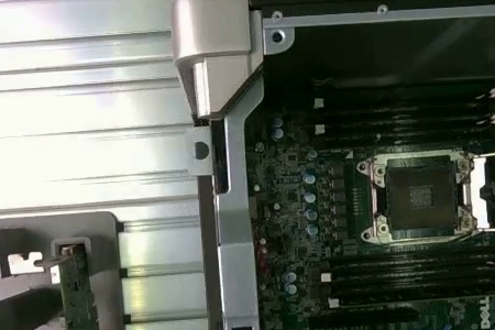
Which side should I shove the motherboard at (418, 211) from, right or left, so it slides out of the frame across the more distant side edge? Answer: right
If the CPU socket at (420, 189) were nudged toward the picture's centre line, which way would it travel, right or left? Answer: left
